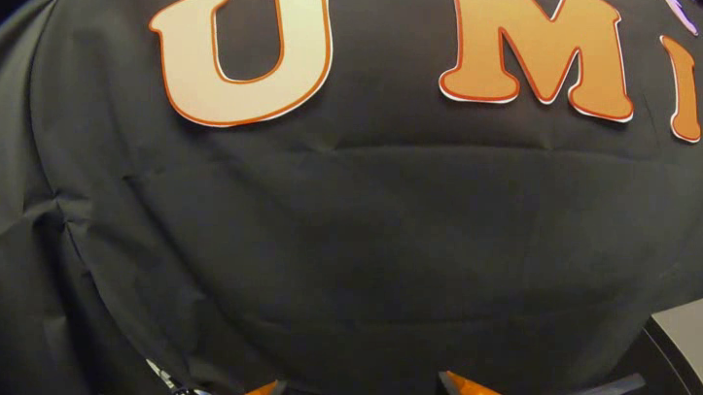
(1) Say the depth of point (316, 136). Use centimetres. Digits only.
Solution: 44.5
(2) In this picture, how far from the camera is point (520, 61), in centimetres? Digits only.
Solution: 37.7
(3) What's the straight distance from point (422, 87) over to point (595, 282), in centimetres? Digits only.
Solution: 52.3
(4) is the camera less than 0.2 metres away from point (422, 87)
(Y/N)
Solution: N
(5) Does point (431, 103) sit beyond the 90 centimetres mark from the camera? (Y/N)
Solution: N
